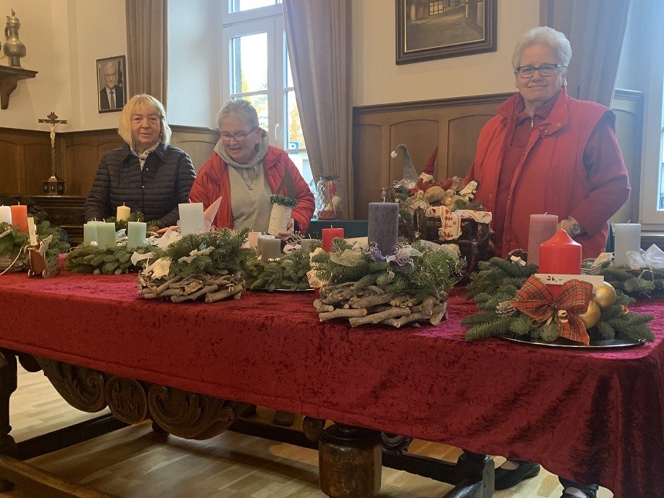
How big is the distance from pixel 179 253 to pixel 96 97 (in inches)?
181

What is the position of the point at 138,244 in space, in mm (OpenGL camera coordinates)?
(-635, 14, -2028)

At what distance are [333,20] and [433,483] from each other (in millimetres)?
3044

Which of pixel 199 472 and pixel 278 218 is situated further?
pixel 199 472

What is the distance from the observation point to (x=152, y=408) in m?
1.62

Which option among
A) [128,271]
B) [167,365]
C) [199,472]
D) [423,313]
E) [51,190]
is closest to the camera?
[423,313]

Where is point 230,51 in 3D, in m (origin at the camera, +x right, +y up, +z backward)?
(-0.88, 1.70, -5.33)

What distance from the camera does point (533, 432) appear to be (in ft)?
3.35

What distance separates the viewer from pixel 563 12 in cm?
337

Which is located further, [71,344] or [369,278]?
[71,344]

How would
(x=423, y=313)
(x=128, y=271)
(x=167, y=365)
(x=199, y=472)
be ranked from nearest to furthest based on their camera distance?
1. (x=423, y=313)
2. (x=167, y=365)
3. (x=128, y=271)
4. (x=199, y=472)

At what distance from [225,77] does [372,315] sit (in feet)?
15.1

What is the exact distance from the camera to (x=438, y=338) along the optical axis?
109 cm

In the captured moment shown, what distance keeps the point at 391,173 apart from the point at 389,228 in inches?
114

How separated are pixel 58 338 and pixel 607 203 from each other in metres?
1.67

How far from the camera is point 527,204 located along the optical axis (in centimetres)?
210

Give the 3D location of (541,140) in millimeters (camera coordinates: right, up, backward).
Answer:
(699, 362, -2107)

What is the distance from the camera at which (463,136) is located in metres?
3.86

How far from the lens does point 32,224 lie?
78.8 inches

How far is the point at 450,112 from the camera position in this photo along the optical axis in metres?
3.90

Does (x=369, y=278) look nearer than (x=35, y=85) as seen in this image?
Yes

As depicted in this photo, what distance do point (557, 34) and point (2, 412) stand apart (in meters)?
2.31

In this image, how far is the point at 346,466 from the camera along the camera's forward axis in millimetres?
1284
